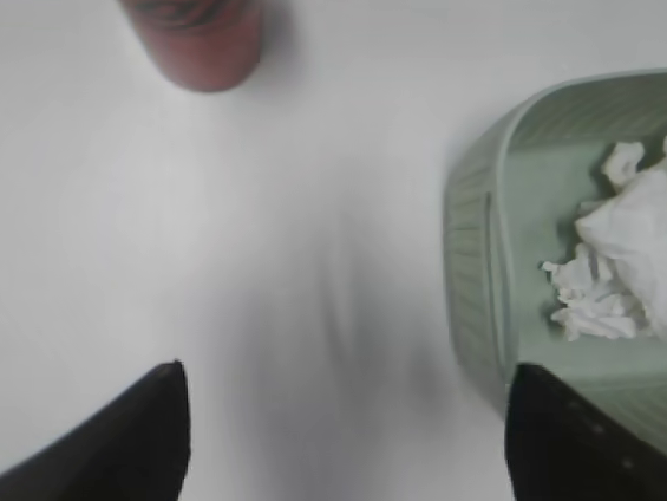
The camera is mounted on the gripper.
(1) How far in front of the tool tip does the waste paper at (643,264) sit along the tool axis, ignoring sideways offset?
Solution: Estimated 168 millimeters.
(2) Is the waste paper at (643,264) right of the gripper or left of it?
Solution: right
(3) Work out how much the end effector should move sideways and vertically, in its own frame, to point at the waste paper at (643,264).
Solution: Move the gripper 148 millimeters to the right and 33 millimeters down.
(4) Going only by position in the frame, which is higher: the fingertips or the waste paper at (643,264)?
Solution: The waste paper at (643,264) is higher in the frame.
